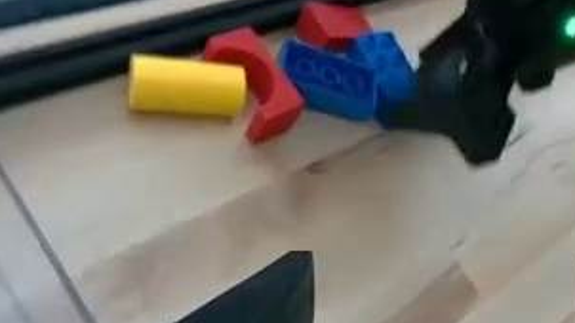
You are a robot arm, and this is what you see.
Q: At what distance from the camera does the yellow cylinder at pixel (189, 86) appear in cm? Digits only.
A: 35.4
Q: What distance separates point (313, 35) from the camera in cm? Digits only.
A: 41.5
Q: What is the distance between point (513, 211) and the yellow cylinder at pixel (189, 86), measured point to point in cm? Digits only.
A: 23.4
Q: Tell me the distance from the viewpoint to point (42, 276). Measure in cm. Digits only.
A: 30.8
